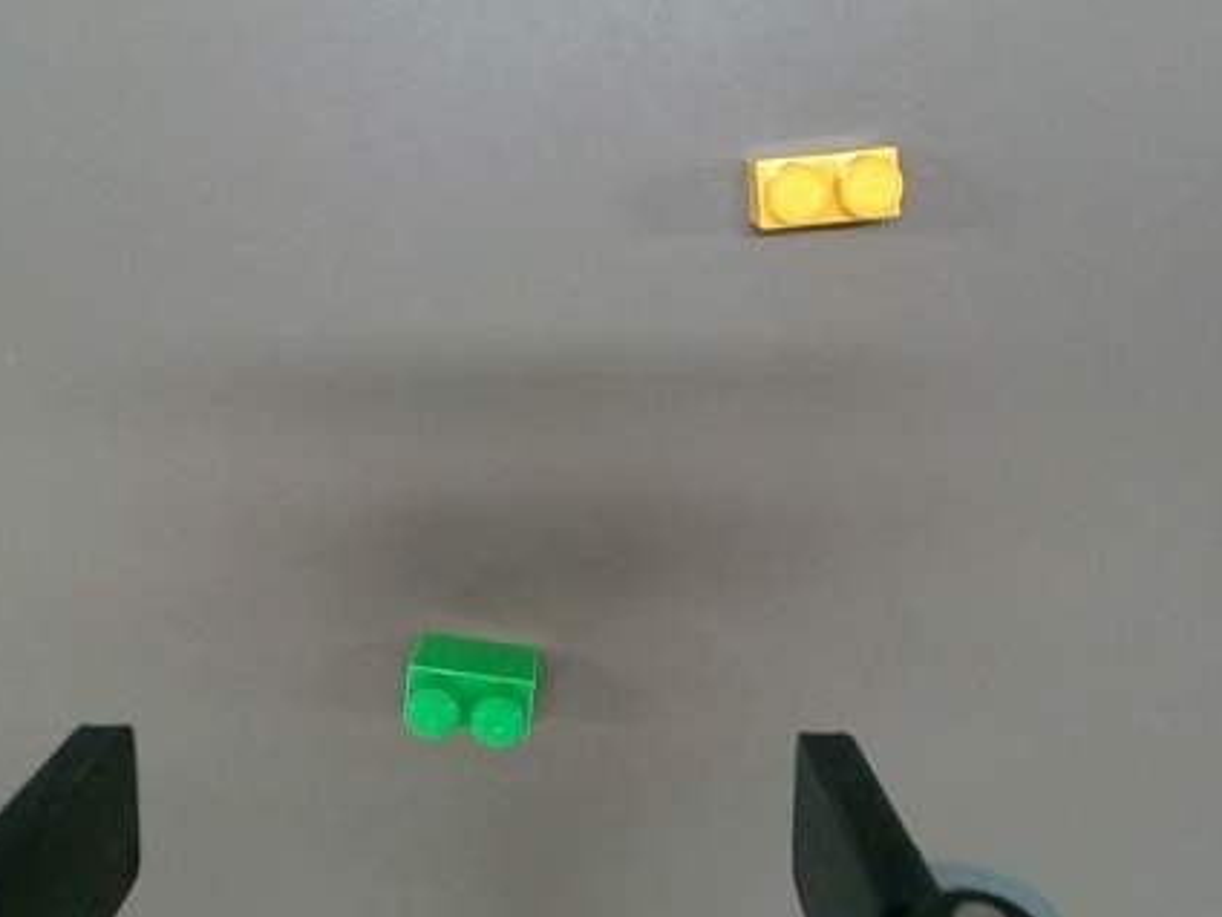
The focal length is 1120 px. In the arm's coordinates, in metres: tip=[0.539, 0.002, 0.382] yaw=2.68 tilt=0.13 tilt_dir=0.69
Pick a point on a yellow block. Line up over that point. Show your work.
Yellow block: pixel (837, 188)
Spot straight below the gripper: (563, 296)
Gap right in the picture ≈ 0.120 m
Gap up in the picture ≈ 0.054 m
Picture right, in the arm's axes = (cos(yaw), sin(yaw)) = (cos(2.68), sin(2.68)) = (-0.895, 0.445)
Picture up, in the arm's axes = (-sin(yaw), cos(yaw)) = (-0.445, -0.895)
Move = gap right · picture right + gap up · picture up = 0.120 · (-0.895, 0.445) + 0.054 · (-0.445, -0.895) = (-0.131, 0.005) m
Goal = tip + move = (0.539, 0.002) + (-0.131, 0.005) = (0.408, 0.007) m
Distance to move = √((-0.131)² + 0.005²) = 0.131 m
Lined up to begin with (within 0.02 m)? 0.131 ≥ 0.02, so no
